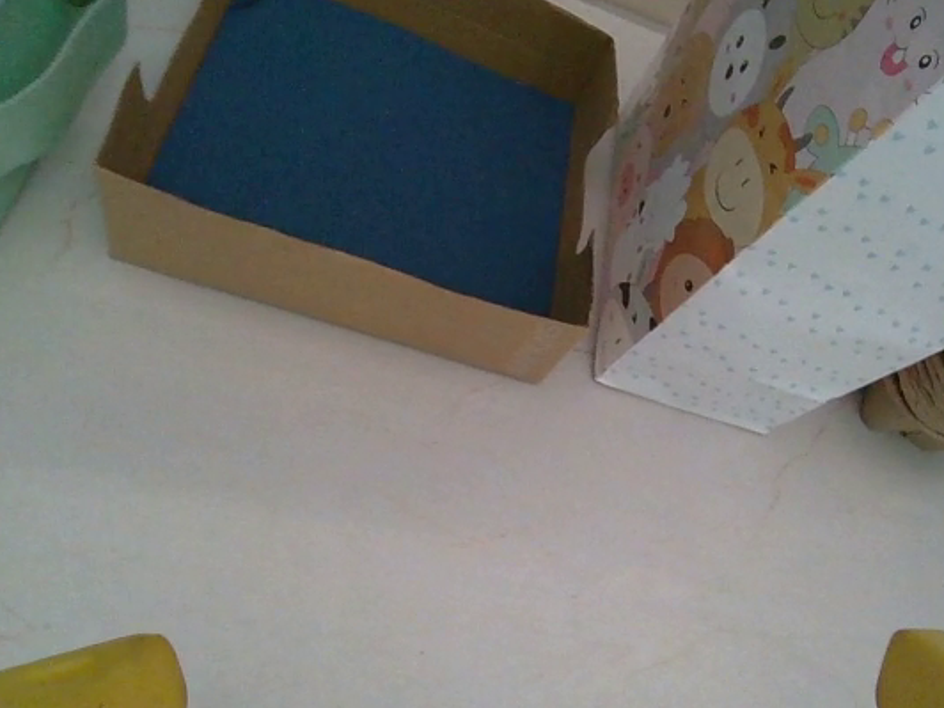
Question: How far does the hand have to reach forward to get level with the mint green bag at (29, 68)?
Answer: approx. 22.3 centimeters

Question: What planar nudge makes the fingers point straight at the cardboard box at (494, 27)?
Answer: left by 1.8 centimeters, up by 9.8 centimeters

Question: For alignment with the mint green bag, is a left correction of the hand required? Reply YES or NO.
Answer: YES

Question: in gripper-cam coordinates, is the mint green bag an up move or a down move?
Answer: up

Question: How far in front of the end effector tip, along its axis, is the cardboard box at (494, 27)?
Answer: approx. 39.6 centimeters

